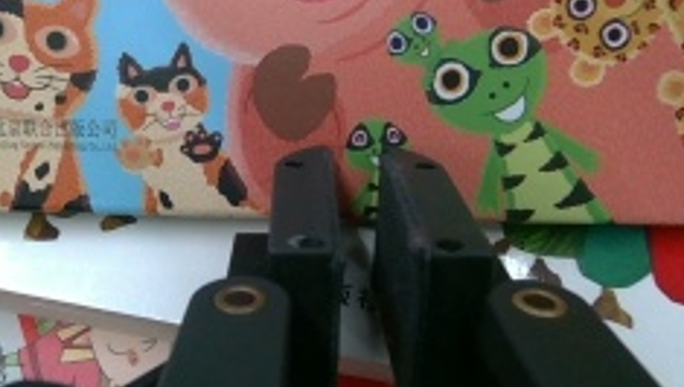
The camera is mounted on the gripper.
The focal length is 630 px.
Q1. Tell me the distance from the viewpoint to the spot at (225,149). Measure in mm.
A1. 96 millimetres

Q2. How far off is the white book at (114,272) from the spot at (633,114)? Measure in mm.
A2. 83 millimetres

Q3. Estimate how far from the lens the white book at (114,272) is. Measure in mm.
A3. 96 millimetres

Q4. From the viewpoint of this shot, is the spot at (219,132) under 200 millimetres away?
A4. yes

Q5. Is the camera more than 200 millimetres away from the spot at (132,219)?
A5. no

